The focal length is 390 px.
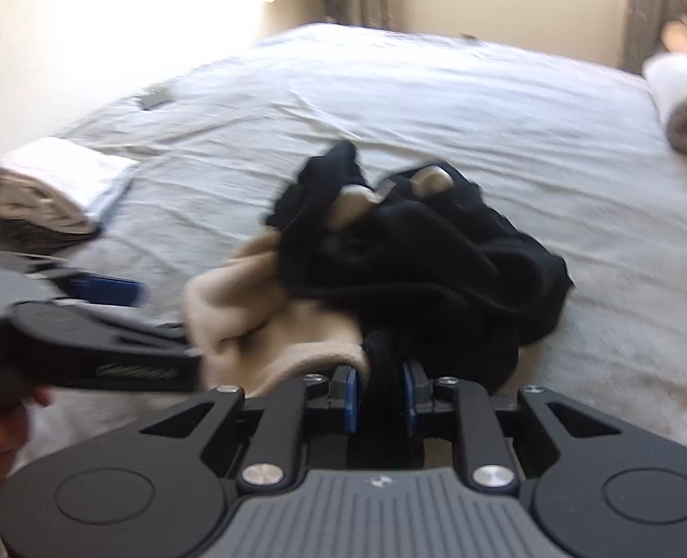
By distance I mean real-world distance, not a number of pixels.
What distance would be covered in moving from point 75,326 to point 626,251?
1.383ft

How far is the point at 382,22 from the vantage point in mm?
2140

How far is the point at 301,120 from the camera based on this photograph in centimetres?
59.3

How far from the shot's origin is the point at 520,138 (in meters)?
0.510

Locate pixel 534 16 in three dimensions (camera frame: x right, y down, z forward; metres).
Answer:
(1.088, -1.544, 1.722)

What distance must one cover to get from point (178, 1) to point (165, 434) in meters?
2.149

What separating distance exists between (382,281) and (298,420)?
8.7 cm

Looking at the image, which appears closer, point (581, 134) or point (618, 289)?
point (618, 289)

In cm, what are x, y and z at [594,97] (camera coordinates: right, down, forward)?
(57.9, -42.5, 71.2)

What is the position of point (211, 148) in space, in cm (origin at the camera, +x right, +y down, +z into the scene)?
(-19.8, -19.0, 54.0)

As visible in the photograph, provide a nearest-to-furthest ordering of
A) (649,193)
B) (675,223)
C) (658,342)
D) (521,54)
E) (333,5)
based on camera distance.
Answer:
(658,342), (675,223), (649,193), (521,54), (333,5)

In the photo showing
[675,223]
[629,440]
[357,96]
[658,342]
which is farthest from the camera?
[357,96]

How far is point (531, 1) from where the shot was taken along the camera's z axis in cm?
168.4

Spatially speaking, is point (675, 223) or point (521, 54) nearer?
point (675, 223)

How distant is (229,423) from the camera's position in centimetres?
7.7

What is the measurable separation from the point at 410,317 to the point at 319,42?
142.6 cm

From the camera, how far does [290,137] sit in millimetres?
540

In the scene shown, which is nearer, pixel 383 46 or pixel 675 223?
pixel 675 223

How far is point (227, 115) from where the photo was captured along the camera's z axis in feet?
2.150

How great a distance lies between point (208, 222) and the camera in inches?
15.24

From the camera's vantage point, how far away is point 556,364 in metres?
0.225

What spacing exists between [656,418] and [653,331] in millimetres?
84

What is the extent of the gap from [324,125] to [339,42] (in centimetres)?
91.9
